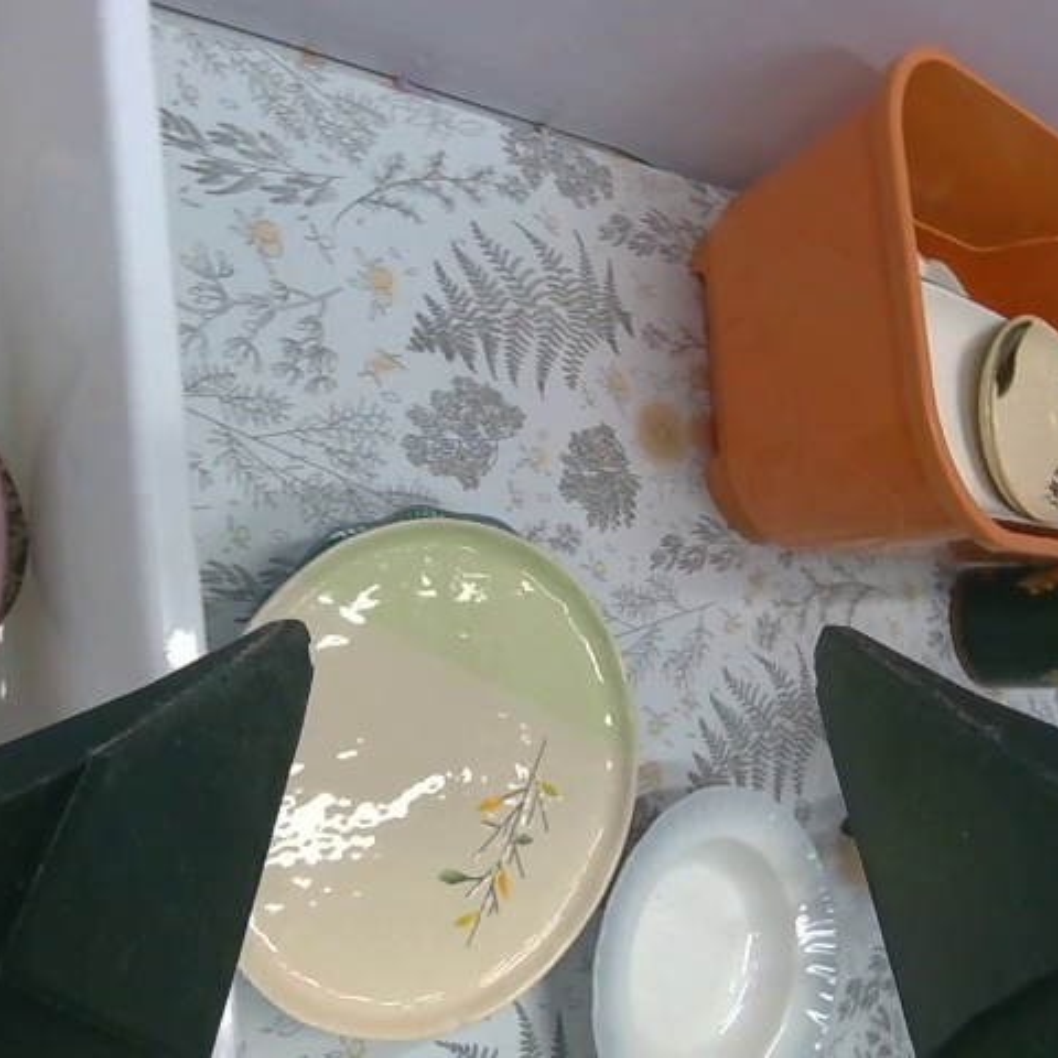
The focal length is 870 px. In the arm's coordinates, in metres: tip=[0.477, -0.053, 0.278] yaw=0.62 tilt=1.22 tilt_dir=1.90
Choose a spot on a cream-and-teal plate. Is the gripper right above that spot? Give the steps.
Cream-and-teal plate: pixel (461, 794)
Where the gripper would land: (181, 699)
Offset right in the image ≈ 0.106 m
Offset up in the image ≈ -0.037 m
Image right, in the arm's axes = (cos(yaw), sin(yaw)) = (cos(0.62), sin(0.62)) = (0.814, 0.581)
Image up, in the arm's axes = (-sin(yaw), cos(yaw)) = (-0.581, 0.814)
Move = offset right · image right + offset up · image up = 0.106 · (0.814, 0.581) + (-0.037) · (-0.581, 0.814) = (0.108, 0.031) m
New position = tip + move = (0.477, -0.053) + (0.108, 0.031) = (0.585, -0.022) m
Distance to move = √(0.108² + 0.031²) = 0.112 m
Lined up (within 0.02 m)? 0.112 ≥ 0.02, so no
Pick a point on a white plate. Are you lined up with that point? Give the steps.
White plate: pixel (715, 953)
Where the gripper would land: (181, 699)
Offset right in the image ≈ 0.306 m
Offset up in the image ≈ -0.132 m
Image right, in the arm's axes = (cos(yaw), sin(yaw)) = (cos(0.62), sin(0.62)) = (0.814, 0.581)
Image up, in the arm's axes = (-sin(yaw), cos(yaw)) = (-0.581, 0.814)
Move = offset right · image right + offset up · image up = 0.306 · (0.814, 0.581) + (-0.132) · (-0.581, 0.814) = (0.326, 0.070) m
New position = tip + move = (0.477, -0.053) + (0.326, 0.070) = (0.803, 0.017) m
Distance to move = √(0.326² + 0.070²) = 0.333 m
Lined up (within 0.02 m)? 0.333 ≥ 0.02, so no
